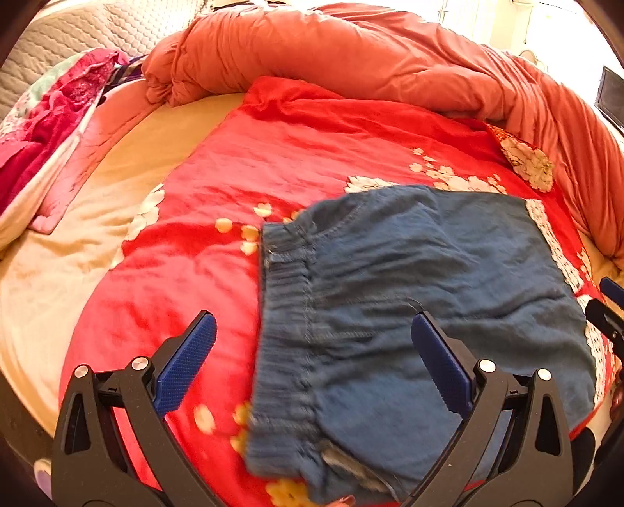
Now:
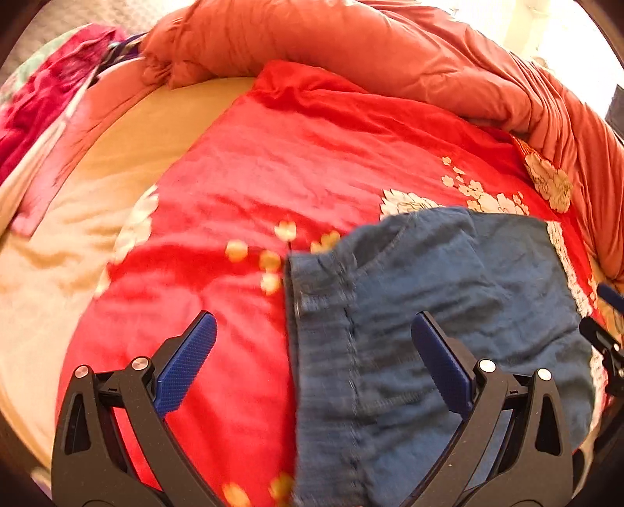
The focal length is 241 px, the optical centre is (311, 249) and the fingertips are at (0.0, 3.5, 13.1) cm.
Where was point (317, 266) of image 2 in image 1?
[282, 230]
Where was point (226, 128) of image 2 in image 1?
[219, 137]
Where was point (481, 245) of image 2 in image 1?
[445, 217]
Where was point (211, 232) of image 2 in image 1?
[205, 213]
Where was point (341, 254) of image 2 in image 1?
[302, 220]
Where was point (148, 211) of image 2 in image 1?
[155, 201]
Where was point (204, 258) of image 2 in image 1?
[199, 232]
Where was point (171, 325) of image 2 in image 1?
[172, 281]
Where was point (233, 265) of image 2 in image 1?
[221, 236]
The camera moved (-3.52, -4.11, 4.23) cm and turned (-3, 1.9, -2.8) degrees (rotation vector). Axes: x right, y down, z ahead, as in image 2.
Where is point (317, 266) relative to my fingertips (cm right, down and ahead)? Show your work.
Match in image 1: (282, 230)
Lens distortion: small
Corrected for the turn = (282, 230) rotated by (3, -1.9, 2.8) degrees = (275, 216)
Parallax in y = 216 - 266 = -50 px
Pixels from centre = 216 - 249 = -33 px
Depth = (focal length * move down - pixels from centre * move ahead) / parallax = (241 * (-4.11) - (-33) * 4.23) / (-50) = (-990.51 - (-139.59)) / (-50) = -850.92 / (-50) = 17.0 cm
Right of the camera = (x - centre x) * depth / focal length = (317 - 311) * 17.0 / 241 = 0.4 cm
Down from the camera = (y - centre y) * depth / focal length = (266 - 249) * 17.0 / 241 = 1.2 cm
Offset = (right, down, depth) - fingertips = (0.4, 1.2, 17.0) - (0.0, 3.5, 13.1) = (0.4, -2.3, 3.9) cm
Would closing now pinch that exact spot? no
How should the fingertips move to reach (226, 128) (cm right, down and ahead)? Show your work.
Match in image 1: (219, 137)
Lens distortion: too large to triangulate
Depth ≈ 26.9 cm
Right of the camera ≈ -11.0 cm
Down from the camera ≈ -15.5 cm
Offset = (right, down, depth) - fingertips = (-11.0, -15.5, 26.9) - (0.0, 3.5, 13.1) = (-11.0, -19.0, 13.8) cm
Would closing now pinch that exact spot? no
